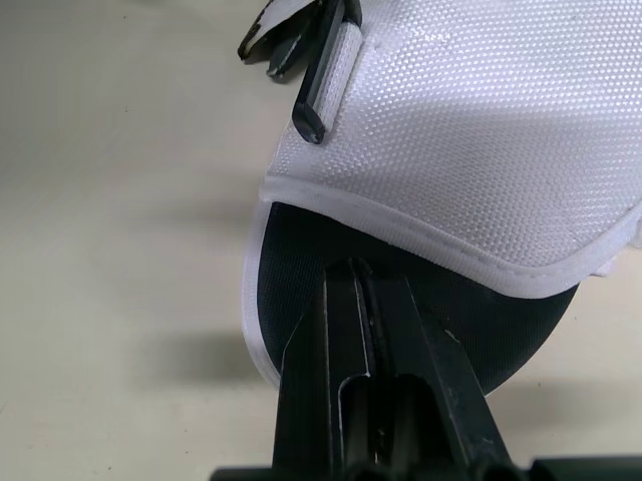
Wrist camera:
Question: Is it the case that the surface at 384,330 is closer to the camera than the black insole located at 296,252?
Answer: yes

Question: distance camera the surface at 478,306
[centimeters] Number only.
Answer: 10.0

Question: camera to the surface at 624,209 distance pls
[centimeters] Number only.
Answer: 9.1

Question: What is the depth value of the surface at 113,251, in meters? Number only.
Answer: 0.105

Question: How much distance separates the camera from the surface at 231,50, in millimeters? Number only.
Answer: 123

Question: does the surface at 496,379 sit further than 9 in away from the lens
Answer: no

